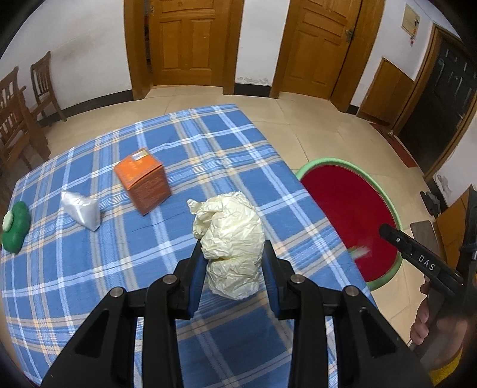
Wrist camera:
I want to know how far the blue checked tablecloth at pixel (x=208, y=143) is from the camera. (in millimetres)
263 millimetres

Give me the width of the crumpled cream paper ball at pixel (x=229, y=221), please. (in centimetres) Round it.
4 centimetres

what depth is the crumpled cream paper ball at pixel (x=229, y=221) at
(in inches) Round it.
4 inches

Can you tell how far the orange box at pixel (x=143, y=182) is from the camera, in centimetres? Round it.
16 centimetres

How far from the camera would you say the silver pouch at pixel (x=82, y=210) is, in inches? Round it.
6 inches

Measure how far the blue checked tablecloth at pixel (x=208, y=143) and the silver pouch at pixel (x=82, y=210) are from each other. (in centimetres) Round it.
20 centimetres

